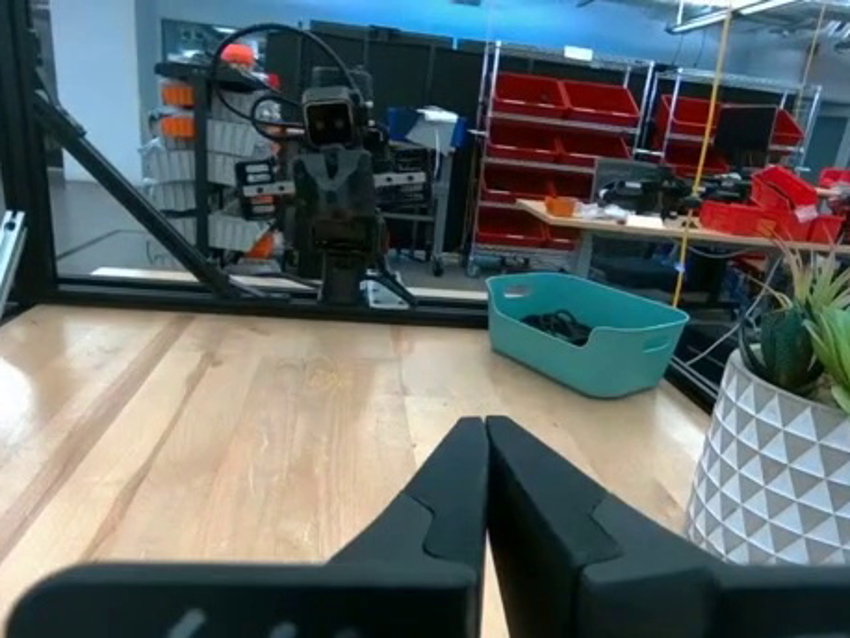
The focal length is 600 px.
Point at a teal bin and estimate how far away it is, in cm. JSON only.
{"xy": [611, 368], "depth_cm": 56.8}
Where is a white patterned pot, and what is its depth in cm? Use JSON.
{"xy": [824, 488], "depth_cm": 29.7}
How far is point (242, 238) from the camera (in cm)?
280.6
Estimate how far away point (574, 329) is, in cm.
65.2
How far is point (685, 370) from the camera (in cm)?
63.5
